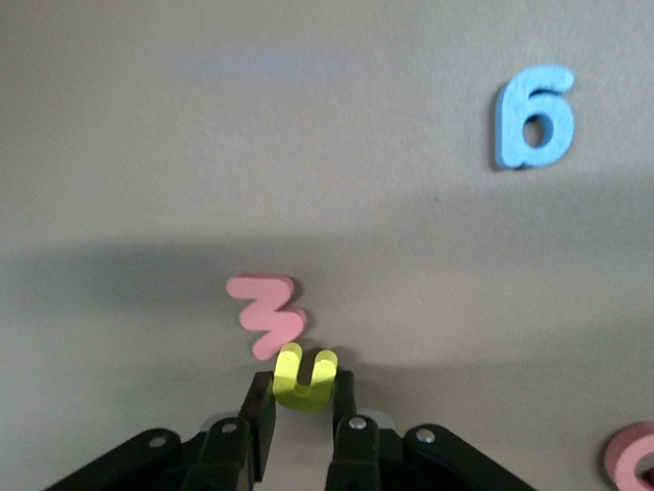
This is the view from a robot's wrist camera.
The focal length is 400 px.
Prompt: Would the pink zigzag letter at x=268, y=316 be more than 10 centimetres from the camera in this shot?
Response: Yep.

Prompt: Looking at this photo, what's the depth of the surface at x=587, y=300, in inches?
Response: ~5.8 inches.

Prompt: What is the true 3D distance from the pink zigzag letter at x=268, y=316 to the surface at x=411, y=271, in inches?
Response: ~2.3 inches.

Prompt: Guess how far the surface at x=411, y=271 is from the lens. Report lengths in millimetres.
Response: ~155 millimetres.

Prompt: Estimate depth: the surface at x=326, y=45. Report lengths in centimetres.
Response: ~14.5 centimetres.

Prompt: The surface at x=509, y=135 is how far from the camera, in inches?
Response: ~5.4 inches.

